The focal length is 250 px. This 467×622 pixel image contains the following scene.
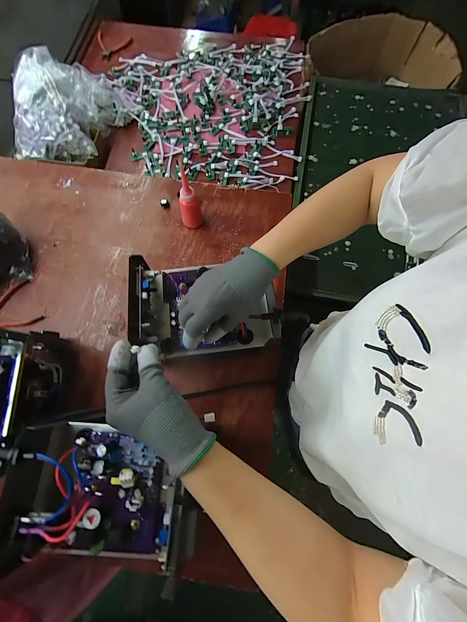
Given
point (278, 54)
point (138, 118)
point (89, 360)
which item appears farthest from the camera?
point (278, 54)

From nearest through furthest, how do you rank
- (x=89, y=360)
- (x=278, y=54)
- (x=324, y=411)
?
(x=324, y=411) < (x=89, y=360) < (x=278, y=54)

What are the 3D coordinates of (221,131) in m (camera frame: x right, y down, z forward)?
(-0.038, -0.569, 0.789)

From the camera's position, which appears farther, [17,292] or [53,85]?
[53,85]

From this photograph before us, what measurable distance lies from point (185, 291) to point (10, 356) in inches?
11.38

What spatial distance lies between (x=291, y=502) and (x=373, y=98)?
3.863 feet

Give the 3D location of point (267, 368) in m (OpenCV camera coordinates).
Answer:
(0.077, 0.128, 0.558)

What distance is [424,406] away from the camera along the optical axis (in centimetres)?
19.0

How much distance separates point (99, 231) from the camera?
603 mm

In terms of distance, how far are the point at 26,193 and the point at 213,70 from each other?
0.72 metres

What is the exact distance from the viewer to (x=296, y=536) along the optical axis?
0.23m

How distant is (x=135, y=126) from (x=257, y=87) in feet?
1.38

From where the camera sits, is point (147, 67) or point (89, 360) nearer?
point (89, 360)

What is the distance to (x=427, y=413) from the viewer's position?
0.612 ft

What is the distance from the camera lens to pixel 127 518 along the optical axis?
0.32 metres

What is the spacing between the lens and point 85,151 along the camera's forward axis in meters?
0.72

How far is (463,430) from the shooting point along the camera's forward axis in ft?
0.54

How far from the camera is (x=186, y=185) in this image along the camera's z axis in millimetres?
507

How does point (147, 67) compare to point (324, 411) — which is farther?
point (147, 67)

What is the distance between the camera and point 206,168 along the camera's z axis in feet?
2.48

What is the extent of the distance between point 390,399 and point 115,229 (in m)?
0.63

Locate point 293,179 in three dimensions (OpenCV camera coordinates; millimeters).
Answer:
(180, -397, 750)

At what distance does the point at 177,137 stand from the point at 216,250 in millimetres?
463
